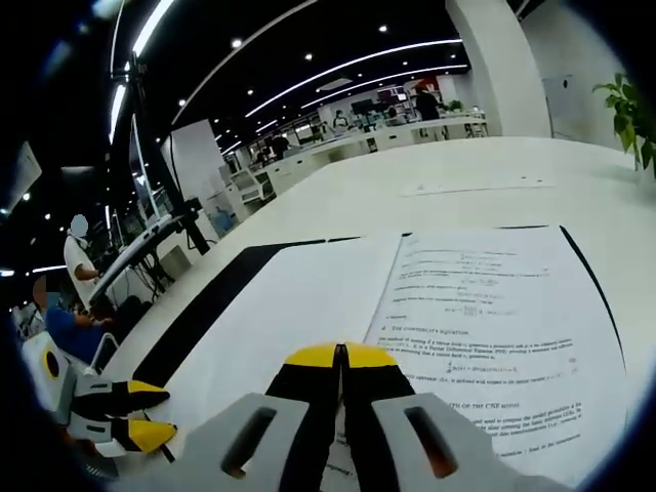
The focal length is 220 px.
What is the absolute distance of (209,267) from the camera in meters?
0.38

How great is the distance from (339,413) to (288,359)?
0.05 m

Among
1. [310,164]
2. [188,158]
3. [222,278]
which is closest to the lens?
[222,278]

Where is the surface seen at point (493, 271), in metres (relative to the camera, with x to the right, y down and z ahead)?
(0.120, 0.015, 0.133)

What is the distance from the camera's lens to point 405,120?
3.30m

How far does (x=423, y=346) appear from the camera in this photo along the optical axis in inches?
4.37

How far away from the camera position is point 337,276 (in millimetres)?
204

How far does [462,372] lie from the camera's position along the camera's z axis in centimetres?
8.7

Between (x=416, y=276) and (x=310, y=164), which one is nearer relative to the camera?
(x=416, y=276)

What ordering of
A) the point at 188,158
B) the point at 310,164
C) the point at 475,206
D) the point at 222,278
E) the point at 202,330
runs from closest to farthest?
the point at 202,330
the point at 475,206
the point at 222,278
the point at 310,164
the point at 188,158

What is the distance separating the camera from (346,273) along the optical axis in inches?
8.00

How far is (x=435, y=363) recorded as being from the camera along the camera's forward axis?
0.10 m

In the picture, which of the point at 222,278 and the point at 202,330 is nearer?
the point at 202,330

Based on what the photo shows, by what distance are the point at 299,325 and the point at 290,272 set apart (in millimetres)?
93

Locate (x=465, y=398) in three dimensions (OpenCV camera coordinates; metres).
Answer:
(0.064, 0.073, 0.074)

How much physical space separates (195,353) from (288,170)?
102.70 inches

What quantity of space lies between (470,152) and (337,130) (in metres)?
5.35

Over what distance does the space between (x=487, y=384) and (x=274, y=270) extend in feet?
0.83

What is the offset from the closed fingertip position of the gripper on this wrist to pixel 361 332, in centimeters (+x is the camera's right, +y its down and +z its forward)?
(1.3, -0.7, 1.2)

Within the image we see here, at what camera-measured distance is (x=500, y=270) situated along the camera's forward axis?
0.429 feet

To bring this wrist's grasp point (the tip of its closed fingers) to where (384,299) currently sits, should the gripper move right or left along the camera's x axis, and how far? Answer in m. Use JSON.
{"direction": "right", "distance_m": 0.032}

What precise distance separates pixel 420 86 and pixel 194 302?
6.97 m

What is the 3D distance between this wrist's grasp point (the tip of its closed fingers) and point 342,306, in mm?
45

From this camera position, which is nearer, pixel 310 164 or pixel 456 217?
pixel 456 217

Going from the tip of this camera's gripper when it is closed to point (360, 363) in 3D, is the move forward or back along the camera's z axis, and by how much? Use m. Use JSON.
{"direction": "back", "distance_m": 0.040}

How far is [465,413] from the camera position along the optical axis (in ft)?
0.22

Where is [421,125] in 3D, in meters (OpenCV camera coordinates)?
(0.900, -1.325, 1.877)
